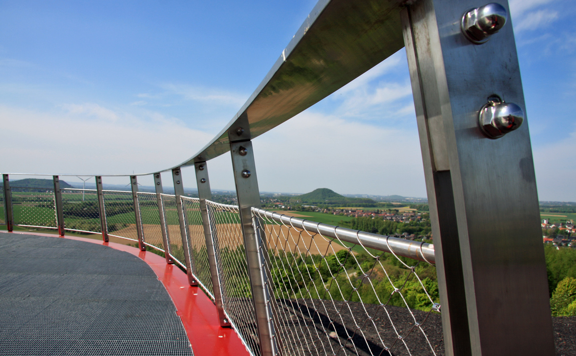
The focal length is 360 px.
Which is at a greater distance from the camera, the horizontal metal rail at (357, 237) or the railing post at (209, 238)?
railing post
What depth does the camera see the wire rope mesh net at (197, 243) at (centimetres)? A rough figure will do. Number only.
300
Is distance camera to point (444, 13) smaller than 200 cm? (Y/N)
Y.
What is the depth value of point (495, 219) (centimetres)? A rough figure will do. Number only.
64
Give the depth of point (468, 257) relative to the camera. Measure in centimetres. A rough figure will do. Number only.
64
How far away does point (425, 129) sit from the point where this was shot (centimetres)? A rough figure will do. Number only.
71
